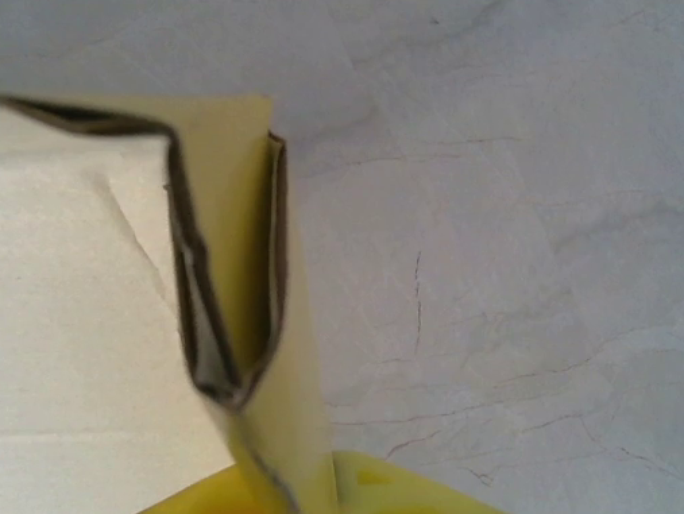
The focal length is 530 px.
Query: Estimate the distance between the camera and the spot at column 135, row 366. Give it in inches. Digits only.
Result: 7.2
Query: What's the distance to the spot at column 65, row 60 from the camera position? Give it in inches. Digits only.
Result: 7.4
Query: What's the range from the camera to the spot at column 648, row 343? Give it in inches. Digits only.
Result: 11.9
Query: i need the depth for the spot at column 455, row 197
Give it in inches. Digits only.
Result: 10.0
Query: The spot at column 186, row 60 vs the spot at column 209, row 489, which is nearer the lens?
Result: spot at column 209, row 489
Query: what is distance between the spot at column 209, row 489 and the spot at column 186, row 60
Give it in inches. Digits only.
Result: 7.0
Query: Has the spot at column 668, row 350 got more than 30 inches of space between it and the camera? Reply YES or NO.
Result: NO.
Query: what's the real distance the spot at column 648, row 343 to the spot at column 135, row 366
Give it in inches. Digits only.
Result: 10.7
